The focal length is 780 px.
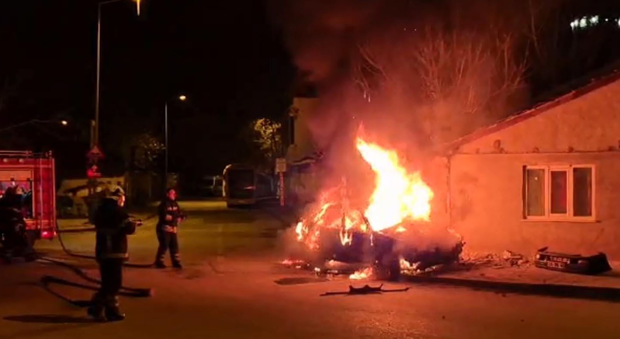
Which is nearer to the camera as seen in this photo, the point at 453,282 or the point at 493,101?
the point at 453,282

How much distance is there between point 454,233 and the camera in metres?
14.7

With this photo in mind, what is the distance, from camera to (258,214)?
38126 mm

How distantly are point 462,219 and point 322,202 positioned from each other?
3029 mm

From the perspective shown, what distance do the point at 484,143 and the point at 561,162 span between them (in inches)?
65.1

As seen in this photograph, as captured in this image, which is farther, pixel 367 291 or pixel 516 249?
pixel 516 249

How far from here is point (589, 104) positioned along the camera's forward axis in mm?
15143

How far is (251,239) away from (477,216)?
846 centimetres

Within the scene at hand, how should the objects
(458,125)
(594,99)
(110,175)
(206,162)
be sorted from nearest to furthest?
(594,99)
(458,125)
(110,175)
(206,162)

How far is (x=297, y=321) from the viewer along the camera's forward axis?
9597 mm

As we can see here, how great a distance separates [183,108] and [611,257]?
60.3 metres

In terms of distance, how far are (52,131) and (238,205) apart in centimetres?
1178

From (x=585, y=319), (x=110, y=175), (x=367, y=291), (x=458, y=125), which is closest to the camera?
(x=585, y=319)

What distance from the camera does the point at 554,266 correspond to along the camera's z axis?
1374 centimetres

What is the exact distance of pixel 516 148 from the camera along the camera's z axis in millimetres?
15912

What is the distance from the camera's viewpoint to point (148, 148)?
173 ft

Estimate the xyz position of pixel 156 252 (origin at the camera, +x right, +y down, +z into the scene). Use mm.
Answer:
(-3613, 1949, 18447)

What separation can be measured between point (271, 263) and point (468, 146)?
15.9ft

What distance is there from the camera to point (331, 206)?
51.1 ft

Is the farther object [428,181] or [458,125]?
[458,125]

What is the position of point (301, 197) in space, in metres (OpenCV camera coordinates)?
(-0.47, 1.63, 44.74)

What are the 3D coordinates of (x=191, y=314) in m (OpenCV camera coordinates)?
(-1.54, 1.88, 10.12)

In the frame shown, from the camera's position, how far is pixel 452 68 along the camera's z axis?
21.9 meters
